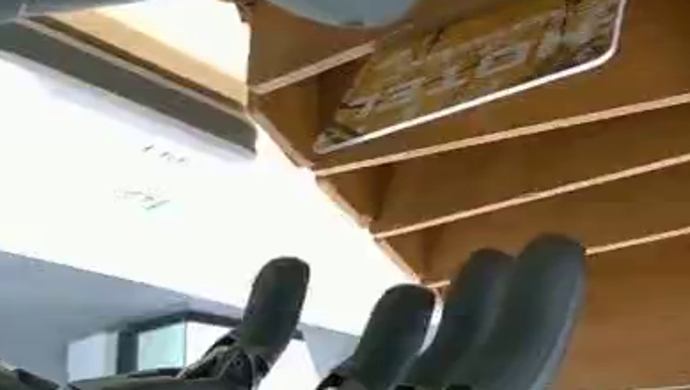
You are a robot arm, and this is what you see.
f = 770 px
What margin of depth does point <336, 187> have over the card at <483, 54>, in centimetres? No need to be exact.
7 centimetres.

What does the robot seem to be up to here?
Unclear, perhaps reaching for something

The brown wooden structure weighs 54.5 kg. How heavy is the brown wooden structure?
54.5 kg

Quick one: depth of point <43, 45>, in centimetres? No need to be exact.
30 centimetres.

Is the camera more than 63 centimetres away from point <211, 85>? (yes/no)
No.

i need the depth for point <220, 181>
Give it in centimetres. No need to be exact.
37 centimetres.

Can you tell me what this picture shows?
It shows dark grey robotic fingers in a bright room, with brown wooden panels and a patterned, white-edged sign above them.

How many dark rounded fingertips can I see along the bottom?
Four

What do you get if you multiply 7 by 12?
84

